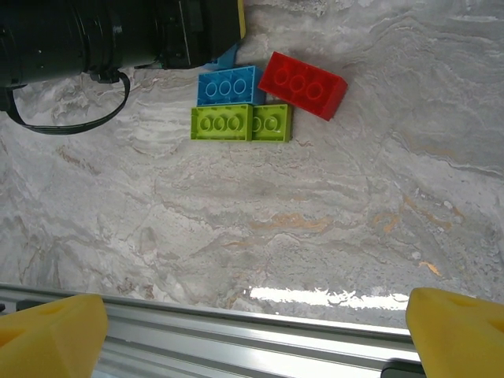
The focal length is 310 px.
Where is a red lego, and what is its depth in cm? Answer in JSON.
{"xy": [313, 90], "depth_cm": 23.4}
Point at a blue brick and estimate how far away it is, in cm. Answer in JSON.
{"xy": [228, 87], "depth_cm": 27.9}
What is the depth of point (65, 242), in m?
0.466
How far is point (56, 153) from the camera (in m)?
0.478
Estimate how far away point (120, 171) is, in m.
0.394
